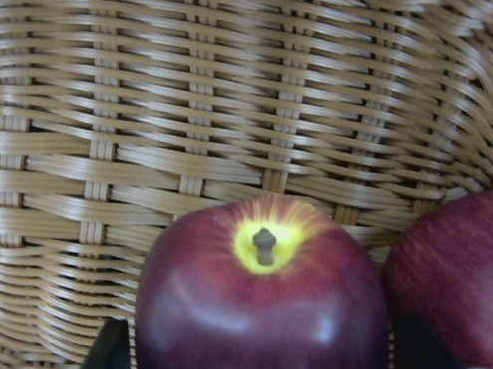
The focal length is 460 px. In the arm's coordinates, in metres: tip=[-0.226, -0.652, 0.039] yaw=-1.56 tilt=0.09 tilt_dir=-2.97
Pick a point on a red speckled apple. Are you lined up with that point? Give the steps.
Red speckled apple: at (261, 306)
Going straight down, the gripper lands at: (253, 291)
Gap right in the picture ≈ -0.002 m
Gap up in the picture ≈ 0.027 m (measured parallel to the ground, though from here the point appears below the landing spot)
Picture right, in the arm's axes = (cos(yaw), sin(yaw)) = (cos(-1.56), sin(-1.56)) = (0.011, -1.000)
Picture up, in the arm's axes = (-sin(yaw), cos(yaw)) = (1.000, 0.011)
Move = gap right × picture right + gap up × picture up = -0.002 × (0.011, -1.000) + 0.027 × (1.000, 0.011) = (0.027, 0.002) m
Goal = tip + move = (-0.226, -0.652) + (0.027, 0.002) = (-0.199, -0.650) m
Distance to move = √(0.027² + 0.002²) = 0.027 m
Lined up (within 0.02 m)? 0.027 ≥ 0.02, so no
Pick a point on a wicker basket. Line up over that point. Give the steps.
Wicker basket: at (111, 80)
Going straight down, the gripper lands at: (253, 291)
Gap right in the picture ≈ -0.050 m
Gap up in the picture ≈ 0.086 m
Picture right, in the arm's axes = (cos(yaw), sin(yaw)) = (cos(-1.56), sin(-1.56)) = (0.011, -1.000)
Picture up, in the arm's axes = (-sin(yaw), cos(yaw)) = (1.000, 0.011)
Move = gap right × picture right + gap up × picture up = -0.050 × (0.011, -1.000) + 0.086 × (1.000, 0.011) = (0.085, 0.051) m
Goal = tip + move = (-0.226, -0.652) + (0.085, 0.051) = (-0.141, -0.601) m
Distance to move = √(0.085² + 0.051²) = 0.099 m
Lined up before moving (within 0.02 m)? 0.099 ≥ 0.02, so no
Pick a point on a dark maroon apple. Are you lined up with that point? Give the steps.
Dark maroon apple: at (462, 271)
Going straight down, the gripper lands at: (253, 291)
Gap right in the picture ≈ 0.056 m
Gap up in the picture ≈ 0.031 m
Picture right, in the arm's axes = (cos(yaw), sin(yaw)) = (cos(-1.56), sin(-1.56)) = (0.011, -1.000)
Picture up, in the arm's axes = (-sin(yaw), cos(yaw)) = (1.000, 0.011)
Move = gap right × picture right + gap up × picture up = 0.056 × (0.011, -1.000) + 0.031 × (1.000, 0.011) = (0.032, -0.056) m
Goal = tip + move = (-0.226, -0.652) + (0.032, -0.056) = (-0.194, -0.708) m
Distance to move = √(0.032² + (-0.056)²) = 0.064 m
Lined up (within 0.02 m)? 0.064 ≥ 0.02, so no
